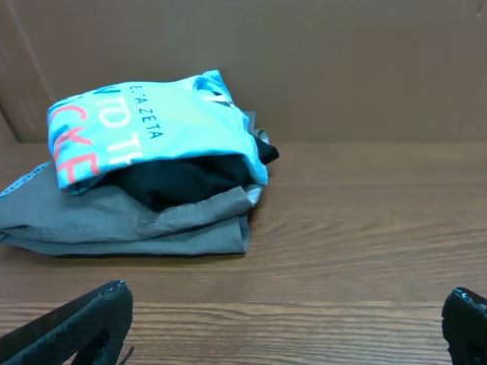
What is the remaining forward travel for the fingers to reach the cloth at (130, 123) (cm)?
28.3 centimeters
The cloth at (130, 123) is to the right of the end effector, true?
no
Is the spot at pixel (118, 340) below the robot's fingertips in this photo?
yes
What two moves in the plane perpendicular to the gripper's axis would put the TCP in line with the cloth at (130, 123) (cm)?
left: 17.7 centimeters / down: 2.7 centimeters
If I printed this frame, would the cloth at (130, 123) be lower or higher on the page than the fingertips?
higher
